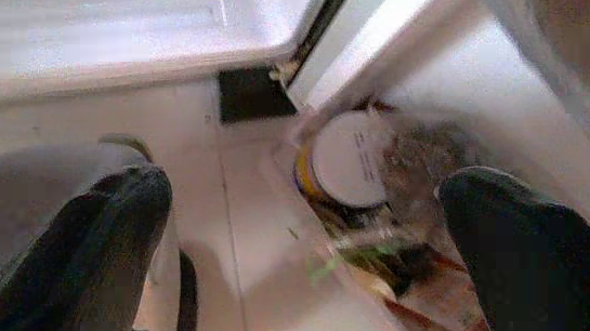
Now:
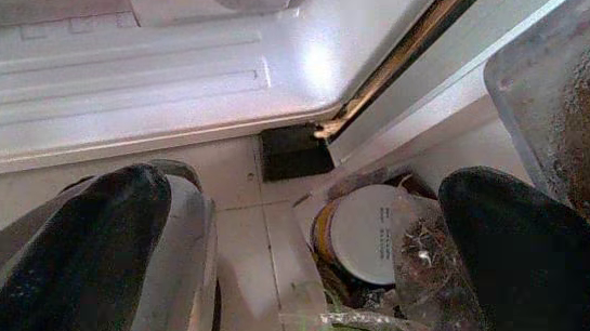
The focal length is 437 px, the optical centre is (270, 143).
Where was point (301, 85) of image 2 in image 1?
[257, 24]
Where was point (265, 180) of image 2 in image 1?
[223, 122]
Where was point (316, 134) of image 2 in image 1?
[272, 76]
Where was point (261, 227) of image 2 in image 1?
[218, 168]
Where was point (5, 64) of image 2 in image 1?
out of view
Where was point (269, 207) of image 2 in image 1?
[226, 148]
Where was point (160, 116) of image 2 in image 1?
[115, 49]
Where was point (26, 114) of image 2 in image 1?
out of view
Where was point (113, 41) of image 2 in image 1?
out of view
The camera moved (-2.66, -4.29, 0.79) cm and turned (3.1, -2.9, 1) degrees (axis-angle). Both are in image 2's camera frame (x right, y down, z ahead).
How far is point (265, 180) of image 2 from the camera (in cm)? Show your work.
In image 1: (223, 122)
Lens distortion: small
Without the rotation = (223, 122) rotated by (-3.1, 2.9, -1) degrees = (245, 146)
Shift in y = 146 - 180 = -34 px
Pixels from centre = 146 - 143 = 3 px
Depth = (focal length · move down - pixels from centre · move ahead) / shift = (437 · (-4.29) - 3 · 0.79) / (-34) = (-1874.73 - 2.37) / (-34) = -1877.1 / (-34) = 55.2 cm
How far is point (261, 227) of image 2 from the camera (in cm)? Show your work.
In image 1: (218, 168)
Lens distortion: small
Without the rotation = (218, 168) rotated by (-3.1, 2.9, -1) degrees = (241, 192)
Shift in y = 192 - 227 = -35 px
Pixels from centre = 192 - 143 = 49 px
Depth = (focal length · move down - pixels from centre · move ahead) / shift = (437 · (-4.29) - 49 · 0.79) / (-35) = (-1874.73 - 38.71) / (-35) = -1913.44 / (-35) = 54.7 cm
